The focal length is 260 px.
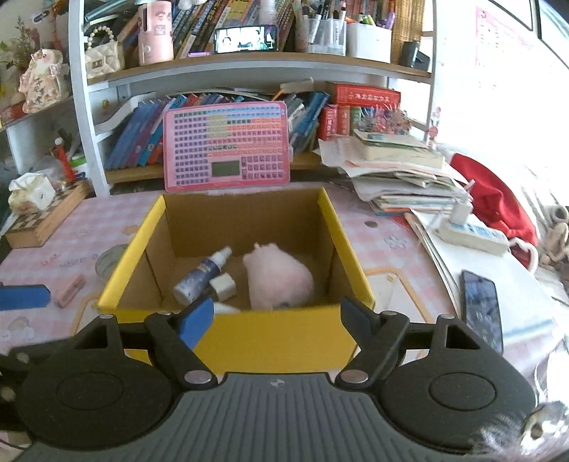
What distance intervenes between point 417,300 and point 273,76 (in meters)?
0.72

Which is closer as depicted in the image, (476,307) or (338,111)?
(476,307)

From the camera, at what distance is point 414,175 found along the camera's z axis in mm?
499

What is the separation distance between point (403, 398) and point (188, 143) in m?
0.67

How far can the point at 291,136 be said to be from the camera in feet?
2.29

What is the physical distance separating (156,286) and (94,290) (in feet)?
0.46

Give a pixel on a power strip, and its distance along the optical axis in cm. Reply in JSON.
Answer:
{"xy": [473, 234], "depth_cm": 41.6}

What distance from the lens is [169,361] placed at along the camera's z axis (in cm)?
6.1

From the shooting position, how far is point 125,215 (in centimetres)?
55.1

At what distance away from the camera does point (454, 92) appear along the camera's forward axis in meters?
0.81

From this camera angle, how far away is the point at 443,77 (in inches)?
20.56

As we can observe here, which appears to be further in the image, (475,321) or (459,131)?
(459,131)

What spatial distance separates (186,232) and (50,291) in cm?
28.8

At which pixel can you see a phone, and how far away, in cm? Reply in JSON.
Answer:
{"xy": [481, 309], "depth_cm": 29.3}

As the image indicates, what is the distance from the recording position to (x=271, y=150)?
0.64 m

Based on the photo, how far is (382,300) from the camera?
13.79 inches

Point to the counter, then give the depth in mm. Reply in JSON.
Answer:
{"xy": [370, 227], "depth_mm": 505}

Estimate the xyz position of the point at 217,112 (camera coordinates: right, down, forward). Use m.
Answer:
(-0.144, -0.312, 0.605)

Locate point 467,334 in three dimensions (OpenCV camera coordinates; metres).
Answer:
(0.067, 0.034, 0.070)

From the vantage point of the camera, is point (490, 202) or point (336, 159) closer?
point (336, 159)

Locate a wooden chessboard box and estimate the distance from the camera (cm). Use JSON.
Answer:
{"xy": [46, 221], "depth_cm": 46.4}

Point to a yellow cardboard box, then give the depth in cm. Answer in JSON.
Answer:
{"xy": [284, 337], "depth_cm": 21.7}
